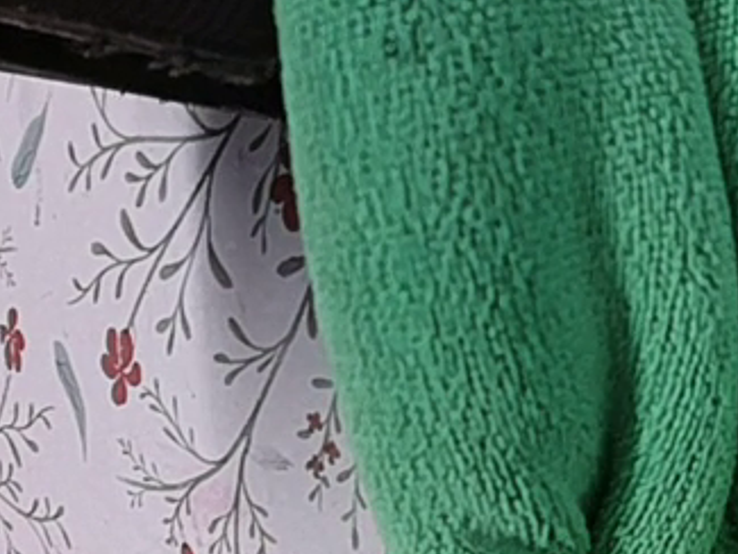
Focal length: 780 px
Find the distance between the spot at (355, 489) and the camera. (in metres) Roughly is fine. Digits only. 0.14
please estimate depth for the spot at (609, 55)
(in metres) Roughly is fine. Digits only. 0.07
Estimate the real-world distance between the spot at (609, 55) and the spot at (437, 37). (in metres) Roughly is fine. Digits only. 0.02
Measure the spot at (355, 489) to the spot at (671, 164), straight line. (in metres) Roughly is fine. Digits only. 0.09
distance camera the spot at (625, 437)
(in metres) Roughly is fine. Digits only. 0.08
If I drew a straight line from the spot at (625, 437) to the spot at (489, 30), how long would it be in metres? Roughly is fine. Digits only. 0.04
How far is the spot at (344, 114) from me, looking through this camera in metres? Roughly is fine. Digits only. 0.07
